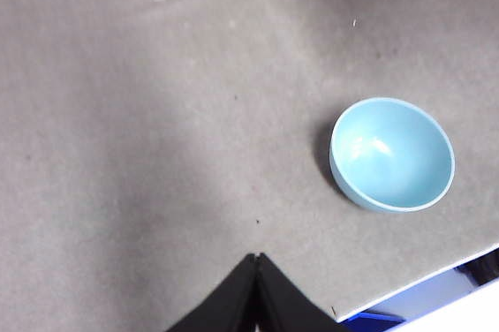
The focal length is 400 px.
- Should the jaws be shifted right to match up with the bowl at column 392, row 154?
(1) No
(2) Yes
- 2
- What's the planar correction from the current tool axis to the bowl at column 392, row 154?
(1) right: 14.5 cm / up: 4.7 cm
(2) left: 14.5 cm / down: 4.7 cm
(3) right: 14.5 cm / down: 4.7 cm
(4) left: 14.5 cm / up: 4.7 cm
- 3
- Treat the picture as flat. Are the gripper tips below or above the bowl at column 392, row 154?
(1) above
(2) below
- 2
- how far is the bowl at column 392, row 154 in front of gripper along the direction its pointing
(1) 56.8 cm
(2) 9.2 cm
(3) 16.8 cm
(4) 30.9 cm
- 4
